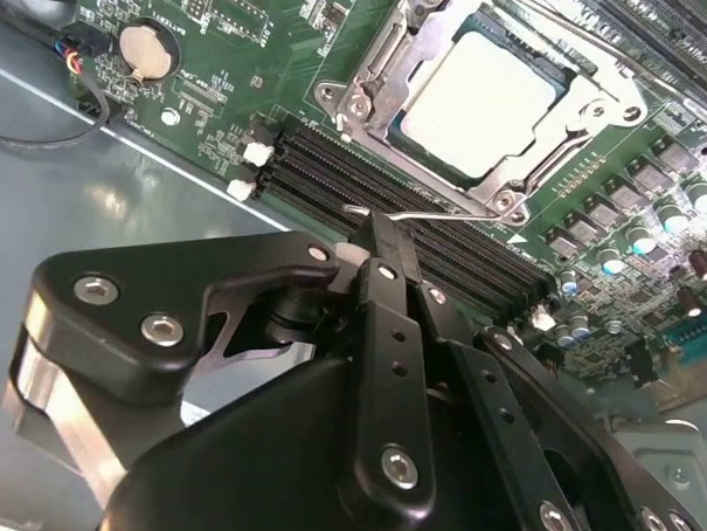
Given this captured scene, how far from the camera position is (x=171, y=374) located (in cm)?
6.7

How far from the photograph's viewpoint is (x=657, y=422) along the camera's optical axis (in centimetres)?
21.7

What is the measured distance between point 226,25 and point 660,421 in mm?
258

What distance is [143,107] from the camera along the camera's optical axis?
0.647ft

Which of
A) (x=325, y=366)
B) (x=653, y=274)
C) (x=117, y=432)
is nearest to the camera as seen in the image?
(x=117, y=432)

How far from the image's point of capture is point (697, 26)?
0.467 ft

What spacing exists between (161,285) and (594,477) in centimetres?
8.8

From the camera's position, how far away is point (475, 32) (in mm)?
149

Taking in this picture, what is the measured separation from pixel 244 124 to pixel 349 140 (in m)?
0.05

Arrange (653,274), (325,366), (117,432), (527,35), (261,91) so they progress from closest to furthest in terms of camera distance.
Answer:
(117,432) → (325,366) → (527,35) → (261,91) → (653,274)

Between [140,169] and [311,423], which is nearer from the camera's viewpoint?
[311,423]

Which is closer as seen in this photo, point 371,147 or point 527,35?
point 527,35

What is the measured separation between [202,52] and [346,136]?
0.210ft

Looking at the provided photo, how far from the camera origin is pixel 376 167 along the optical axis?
0.20 m

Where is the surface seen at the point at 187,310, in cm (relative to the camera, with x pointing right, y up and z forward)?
(-2.7, -0.7, 7.6)

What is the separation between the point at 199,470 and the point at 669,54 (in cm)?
17.9

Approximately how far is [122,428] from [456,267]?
0.596 ft

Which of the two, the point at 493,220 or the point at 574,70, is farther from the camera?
the point at 493,220

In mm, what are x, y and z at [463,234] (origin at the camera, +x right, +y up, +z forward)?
(50, 14, 210)

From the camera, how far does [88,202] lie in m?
0.17

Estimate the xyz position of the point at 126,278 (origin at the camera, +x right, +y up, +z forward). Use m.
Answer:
(-0.037, -0.002, 0.075)

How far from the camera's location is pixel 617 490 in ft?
0.27

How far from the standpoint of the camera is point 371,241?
14.1 cm
